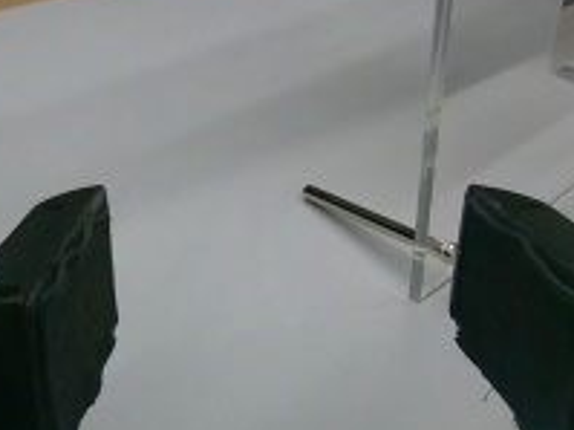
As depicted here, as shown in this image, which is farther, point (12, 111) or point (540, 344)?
point (12, 111)

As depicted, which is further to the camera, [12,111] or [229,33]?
[229,33]

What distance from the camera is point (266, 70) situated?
36.2 centimetres

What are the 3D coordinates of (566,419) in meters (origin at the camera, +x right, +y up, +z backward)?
(0.036, -0.026, -0.081)

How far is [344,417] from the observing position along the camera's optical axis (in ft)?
0.580

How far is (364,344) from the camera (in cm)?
20.0

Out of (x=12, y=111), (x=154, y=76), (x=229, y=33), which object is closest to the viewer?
(x=12, y=111)

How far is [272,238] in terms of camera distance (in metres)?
0.240

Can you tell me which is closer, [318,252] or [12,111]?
[318,252]

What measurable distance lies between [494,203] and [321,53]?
0.304 m

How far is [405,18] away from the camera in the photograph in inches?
17.90

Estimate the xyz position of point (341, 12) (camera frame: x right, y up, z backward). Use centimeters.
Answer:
(3.7, 14.0, -45.0)

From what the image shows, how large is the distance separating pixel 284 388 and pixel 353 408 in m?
0.021

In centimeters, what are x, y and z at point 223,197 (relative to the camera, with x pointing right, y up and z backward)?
(-2.6, 0.7, -25.8)

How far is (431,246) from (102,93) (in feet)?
0.612

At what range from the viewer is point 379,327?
207 millimetres

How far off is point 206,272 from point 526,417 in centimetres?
14.5

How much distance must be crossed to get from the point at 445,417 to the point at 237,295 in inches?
3.02

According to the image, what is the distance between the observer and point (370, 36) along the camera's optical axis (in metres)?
0.421

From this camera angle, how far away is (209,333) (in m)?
0.197

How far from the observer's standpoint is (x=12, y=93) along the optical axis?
0.315 metres

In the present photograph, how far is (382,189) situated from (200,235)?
85 mm

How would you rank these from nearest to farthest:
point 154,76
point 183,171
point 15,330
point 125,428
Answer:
point 15,330
point 125,428
point 183,171
point 154,76
